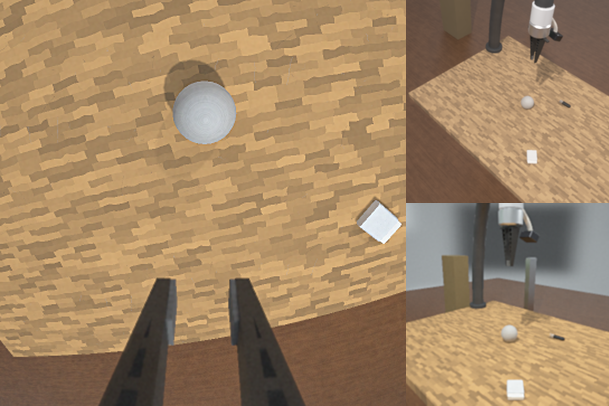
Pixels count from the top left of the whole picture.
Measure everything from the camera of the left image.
How far back from the lens is the ball? A rough figure will do.
278 mm
Lateral shift needed to align the end effector with the ball? A rough figure will do.
1 mm to the right
in gripper frame, up/down to the ball? A rough figure will do.
12 mm up
